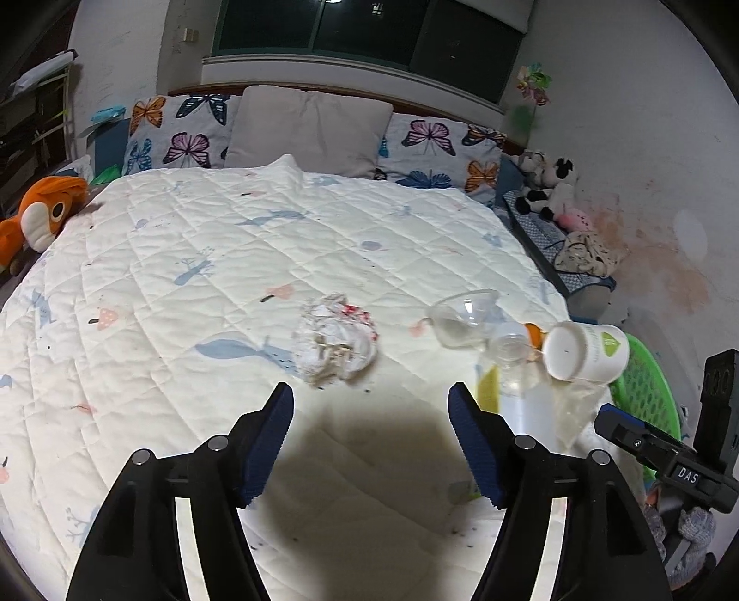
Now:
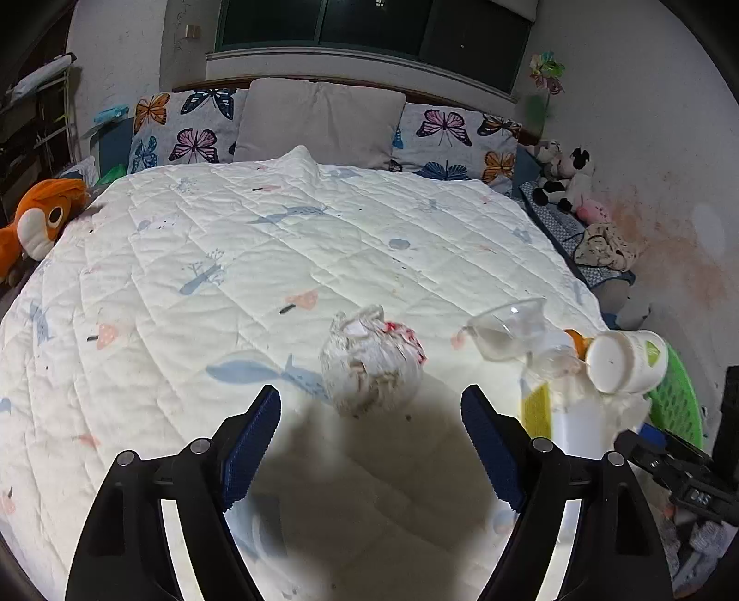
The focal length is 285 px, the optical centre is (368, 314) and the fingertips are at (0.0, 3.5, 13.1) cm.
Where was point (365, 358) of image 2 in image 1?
[325, 332]
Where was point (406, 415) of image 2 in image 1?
[365, 389]
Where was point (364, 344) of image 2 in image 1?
[325, 321]
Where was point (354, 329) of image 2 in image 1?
[319, 311]
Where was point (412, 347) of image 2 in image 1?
[367, 326]
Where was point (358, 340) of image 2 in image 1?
[321, 319]
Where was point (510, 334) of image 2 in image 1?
[464, 322]
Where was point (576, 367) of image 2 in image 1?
[532, 356]
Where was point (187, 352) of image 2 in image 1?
[179, 333]
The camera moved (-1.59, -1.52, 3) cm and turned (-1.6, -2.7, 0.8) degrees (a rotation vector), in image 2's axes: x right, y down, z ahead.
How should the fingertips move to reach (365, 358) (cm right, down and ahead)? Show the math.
Same point in image 1: (325, 332)
Lens distortion: small
With the camera's turn undone = (325, 332) rotated by (1.6, 2.7, -0.8) degrees = (339, 324)
Shift in y = 324 − 358 = -34 px
Pixels from centre = 324 − 314 = 10 px
Depth = (focal length × move down − pixels from centre × move ahead) ÷ shift = (285 × (-1.52) − 10 × 3) ÷ (-34) = (-433.2 − 30) ÷ (-34) = -463.2 ÷ (-34) = 13.6 cm
Right of the camera = (x − centre x) × depth ÷ focal length = (365 − 368) × 13.6 ÷ 285 = -0.1 cm
Down from the camera = (y − centre y) × depth ÷ focal length = (358 − 314) × 13.6 ÷ 285 = 2.1 cm
From the fingertips = (right, down, depth) − fingertips = (-0.1, 2.1, 13.6) − (0.0, 3.5, 13.1) = (-0.1, -1.4, 0.5) cm
Would closing now pinch that exact spot? maybe
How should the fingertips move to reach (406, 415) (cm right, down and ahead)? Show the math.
Same point in image 1: (365, 389)
Lens distortion: too large to triangulate
Depth ≈ 17.1 cm
Right of the camera ≈ 2.4 cm
Down from the camera ≈ 6.4 cm
From the fingertips = (right, down, depth) − fingertips = (2.4, 6.4, 17.1) − (0.0, 3.5, 13.1) = (2.4, 2.9, 4.0) cm
Would closing now pinch that exact spot? no
